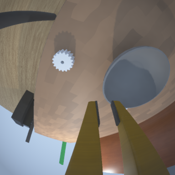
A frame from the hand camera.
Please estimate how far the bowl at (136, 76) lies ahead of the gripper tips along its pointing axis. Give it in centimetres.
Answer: Approximately 10.1 centimetres.
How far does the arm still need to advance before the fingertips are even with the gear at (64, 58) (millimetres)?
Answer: 88 millimetres in the pointing direction.
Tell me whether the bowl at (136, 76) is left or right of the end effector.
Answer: Looks like right.
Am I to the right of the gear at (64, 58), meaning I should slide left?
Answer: yes
